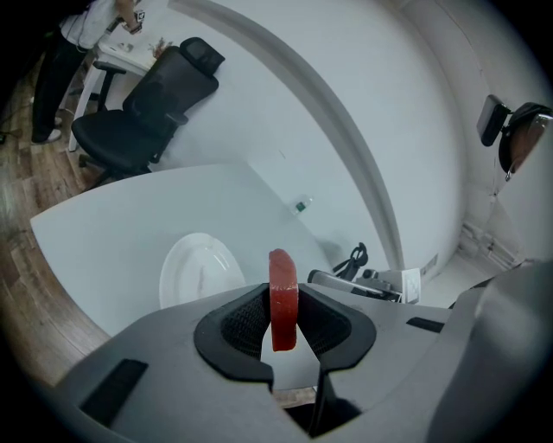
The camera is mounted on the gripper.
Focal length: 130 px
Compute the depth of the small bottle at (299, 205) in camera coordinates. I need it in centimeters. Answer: 95.9 cm.
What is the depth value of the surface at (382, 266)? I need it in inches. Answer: 53.3 in.
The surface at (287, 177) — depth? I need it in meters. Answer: 0.911 m.
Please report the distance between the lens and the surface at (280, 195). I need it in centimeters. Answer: 96.6 cm.
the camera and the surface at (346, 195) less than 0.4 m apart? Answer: Nope.
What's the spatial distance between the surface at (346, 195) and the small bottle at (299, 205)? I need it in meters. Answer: 0.401 m.
